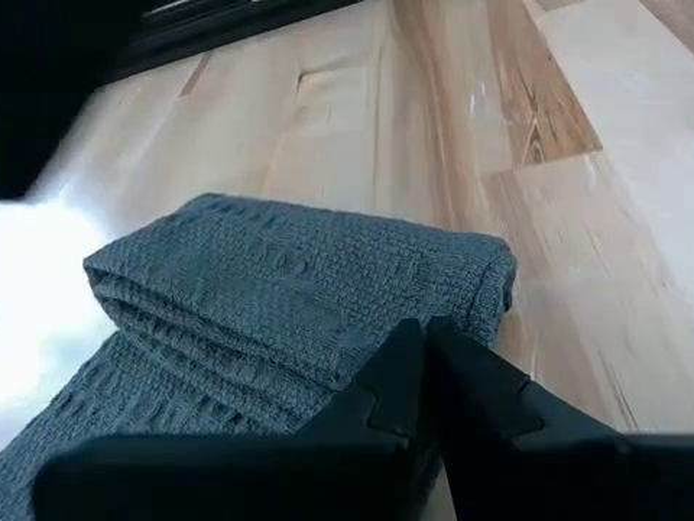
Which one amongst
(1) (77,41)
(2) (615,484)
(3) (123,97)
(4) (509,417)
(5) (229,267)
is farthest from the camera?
(3) (123,97)

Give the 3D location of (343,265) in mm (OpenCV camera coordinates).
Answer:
(-1, 1, 129)

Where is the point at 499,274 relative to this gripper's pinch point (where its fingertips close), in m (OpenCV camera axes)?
(0.017, -0.017, 0.001)

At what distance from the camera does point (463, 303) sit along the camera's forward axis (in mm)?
109

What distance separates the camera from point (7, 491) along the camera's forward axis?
0.414 ft

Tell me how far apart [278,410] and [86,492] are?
0.085 m

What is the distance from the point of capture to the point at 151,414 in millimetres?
127

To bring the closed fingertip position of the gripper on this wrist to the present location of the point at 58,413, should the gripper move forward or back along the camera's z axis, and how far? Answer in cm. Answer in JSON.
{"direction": "forward", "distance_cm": 2.7}

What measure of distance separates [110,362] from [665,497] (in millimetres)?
143

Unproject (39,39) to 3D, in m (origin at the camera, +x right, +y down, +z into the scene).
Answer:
(-0.062, -0.045, 0.100)

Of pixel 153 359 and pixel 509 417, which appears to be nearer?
pixel 509 417

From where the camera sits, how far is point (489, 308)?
0.106 meters

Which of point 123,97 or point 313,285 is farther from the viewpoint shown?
point 123,97

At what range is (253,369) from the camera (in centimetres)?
12.3

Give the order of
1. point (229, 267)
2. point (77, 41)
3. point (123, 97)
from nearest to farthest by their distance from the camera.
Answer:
point (77, 41), point (229, 267), point (123, 97)

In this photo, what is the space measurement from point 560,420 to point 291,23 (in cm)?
29.4

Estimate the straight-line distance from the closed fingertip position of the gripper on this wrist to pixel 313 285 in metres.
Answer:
0.038

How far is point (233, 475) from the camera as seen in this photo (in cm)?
3.4

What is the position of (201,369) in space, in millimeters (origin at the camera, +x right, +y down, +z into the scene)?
(-39, 29, 129)

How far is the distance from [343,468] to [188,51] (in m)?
0.327

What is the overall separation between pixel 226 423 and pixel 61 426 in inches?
1.87

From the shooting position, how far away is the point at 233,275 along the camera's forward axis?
0.454ft

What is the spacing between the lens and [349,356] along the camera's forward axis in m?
0.112

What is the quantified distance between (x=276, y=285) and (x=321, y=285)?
13 mm

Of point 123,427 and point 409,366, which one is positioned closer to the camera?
point 409,366

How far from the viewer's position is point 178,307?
138mm
